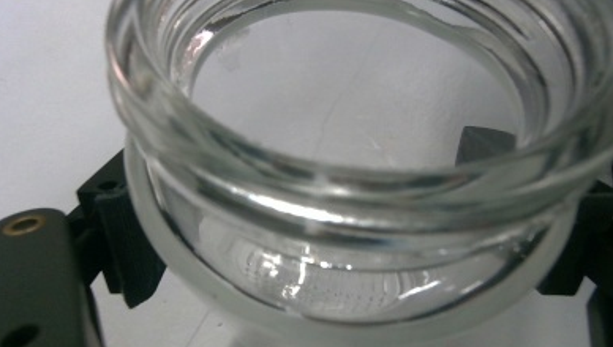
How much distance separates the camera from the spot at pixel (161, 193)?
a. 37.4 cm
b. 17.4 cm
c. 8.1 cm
c
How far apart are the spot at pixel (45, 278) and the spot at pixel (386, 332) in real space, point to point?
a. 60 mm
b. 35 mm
a
